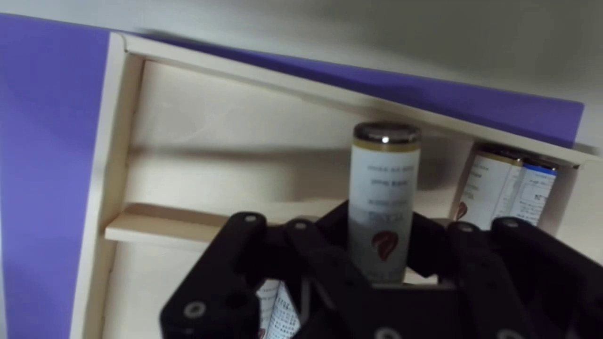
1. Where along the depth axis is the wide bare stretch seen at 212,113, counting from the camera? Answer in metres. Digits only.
0.179
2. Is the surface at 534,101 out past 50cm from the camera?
No.
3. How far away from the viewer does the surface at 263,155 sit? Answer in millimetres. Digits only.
188
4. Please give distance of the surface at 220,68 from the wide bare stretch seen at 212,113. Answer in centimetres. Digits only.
3.2
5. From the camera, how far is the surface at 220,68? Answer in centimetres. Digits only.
15.3
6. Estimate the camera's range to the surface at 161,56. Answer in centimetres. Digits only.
14.8
